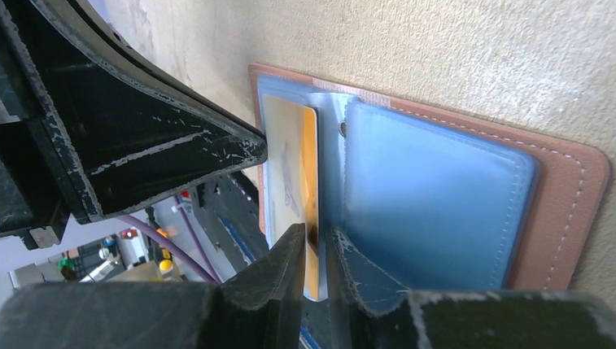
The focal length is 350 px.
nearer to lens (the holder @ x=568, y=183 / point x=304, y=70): The holder @ x=568, y=183
